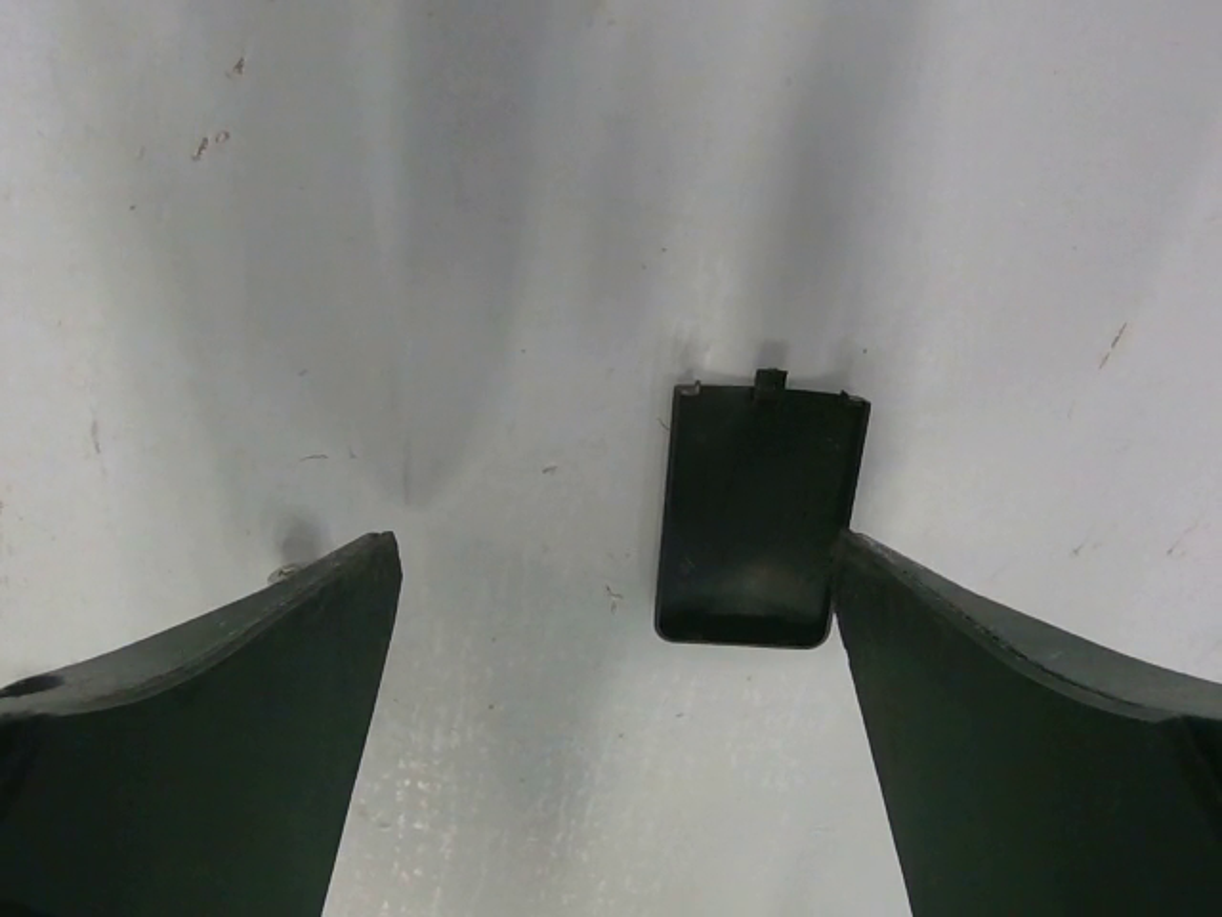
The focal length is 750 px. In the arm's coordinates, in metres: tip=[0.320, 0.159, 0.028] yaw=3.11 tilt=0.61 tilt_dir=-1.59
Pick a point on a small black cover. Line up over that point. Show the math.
Small black cover: at (762, 512)
Going straight down, the gripper lands at: (614, 527)
Error right in the image ≈ 0.031 m
Error up in the image ≈ 0.003 m
Image right, in the arm's axes = (cos(yaw), sin(yaw)) = (cos(3.11), sin(3.11)) = (-1.000, 0.032)
Image up, in the arm's axes = (-sin(yaw), cos(yaw)) = (-0.032, -1.000)
Move = error right * image right + error up * image up = 0.031 * (-1.000, 0.032) + 0.003 * (-0.032, -1.000) = (-0.031, -0.002) m
Target = tip + move = (0.320, 0.159) + (-0.031, -0.002) = (0.289, 0.157) m
Distance to move = sqrt((-0.031)^2 + (-0.002)^2) = 0.031 m
Lined up already (within 0.02 m)? 0.031 >= 0.02, so no
